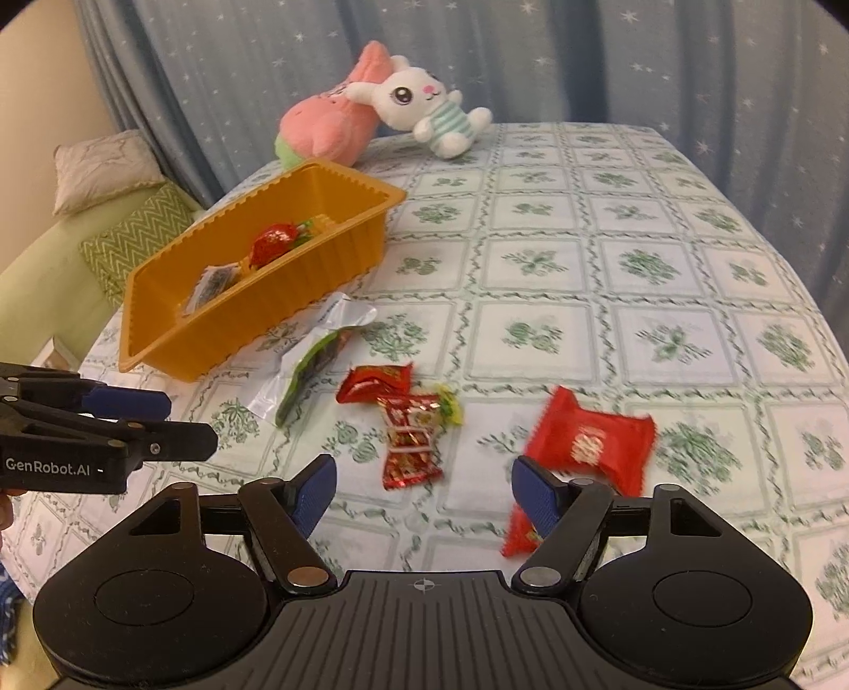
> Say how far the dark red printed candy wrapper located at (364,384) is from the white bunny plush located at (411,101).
They're about 42 cm apart.
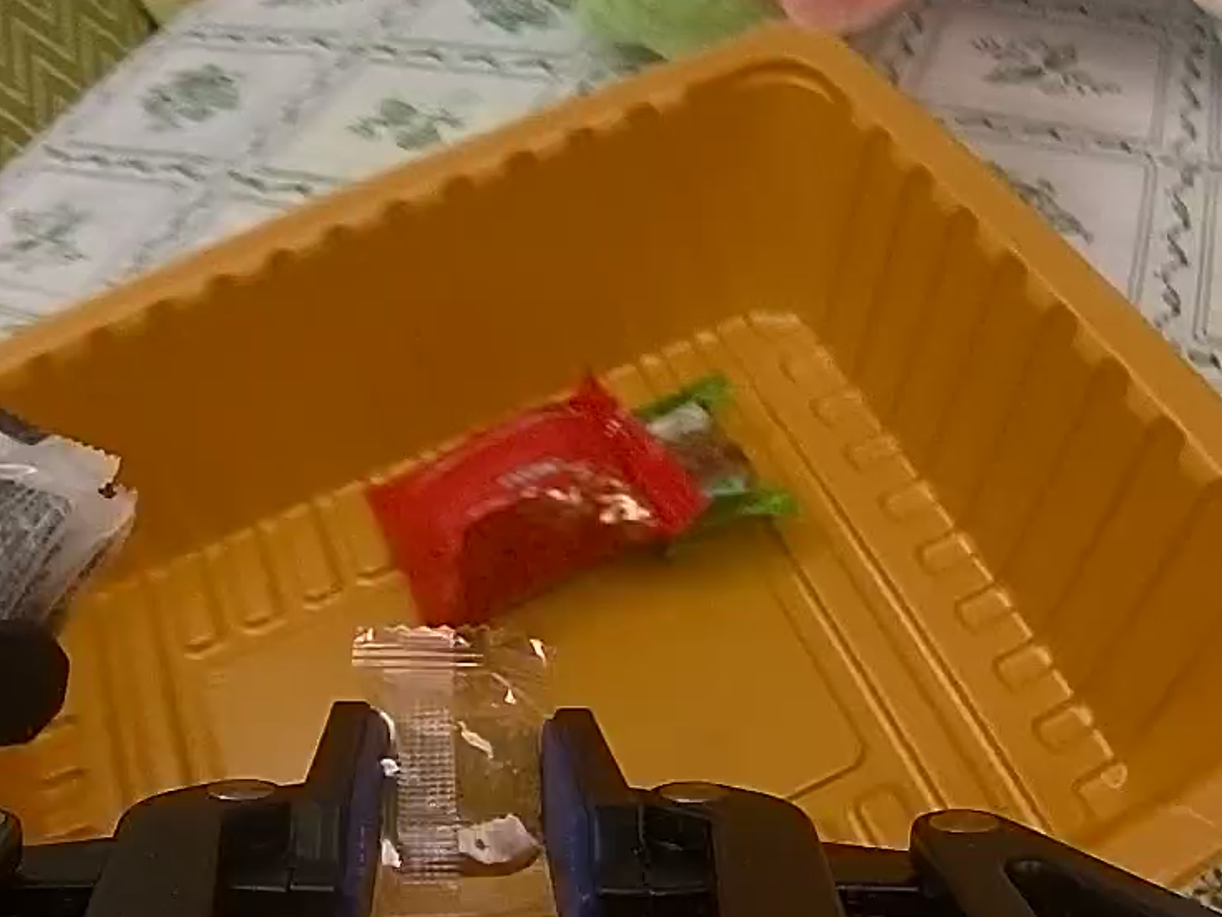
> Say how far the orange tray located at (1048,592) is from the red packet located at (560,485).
They're about 10 cm apart.
